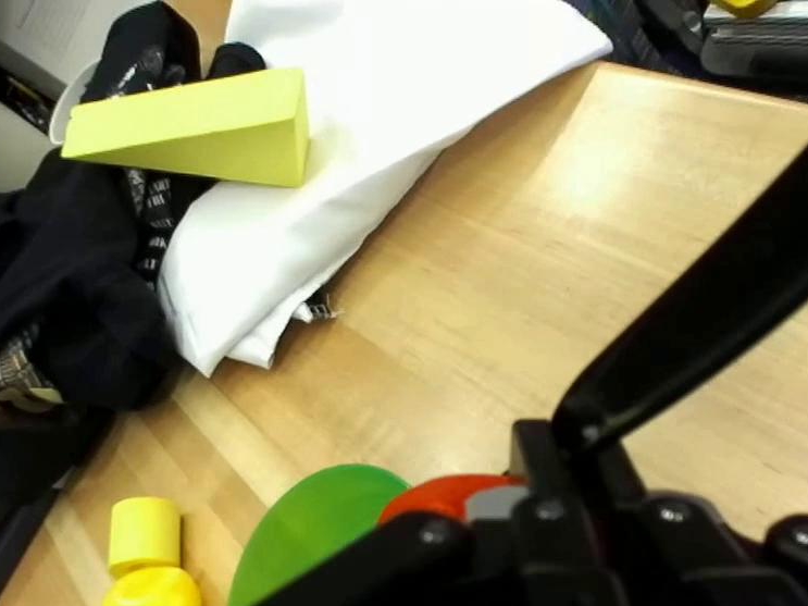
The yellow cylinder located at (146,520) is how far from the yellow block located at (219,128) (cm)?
About 22.2 centimeters.

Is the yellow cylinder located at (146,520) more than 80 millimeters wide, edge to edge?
No.

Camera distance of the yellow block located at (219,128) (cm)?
About 44.6 centimeters.

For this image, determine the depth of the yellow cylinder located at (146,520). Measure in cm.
About 44.2 centimeters.

